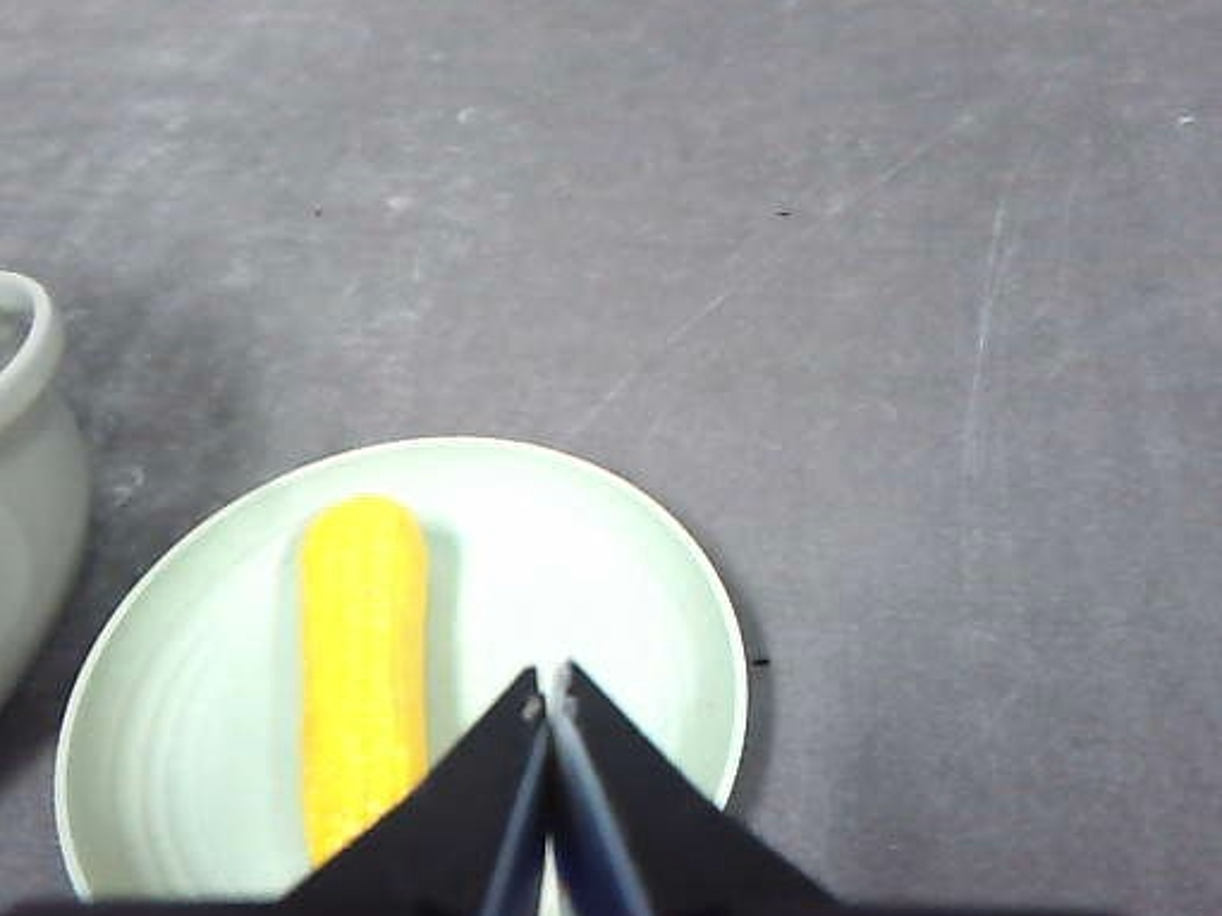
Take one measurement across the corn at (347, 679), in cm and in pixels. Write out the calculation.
True span: about 3.3 cm
Edges: (303, 679), (421, 681)
Apparent span = sqrt((421 - 303)^2 + (681 - 679)^2) = 118 px
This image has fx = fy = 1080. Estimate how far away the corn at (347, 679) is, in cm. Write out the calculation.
Depth = focal length * true span / apparent span = 1080 * 3.3 / 118 = 30.2 cm
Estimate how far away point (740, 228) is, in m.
0.494
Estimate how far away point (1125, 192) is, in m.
0.483
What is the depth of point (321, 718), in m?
0.296
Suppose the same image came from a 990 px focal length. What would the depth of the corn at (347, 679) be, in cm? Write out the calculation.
Depth = focal length * true span / apparent span = 990 * 3.3 / 118 = 27.7 cm
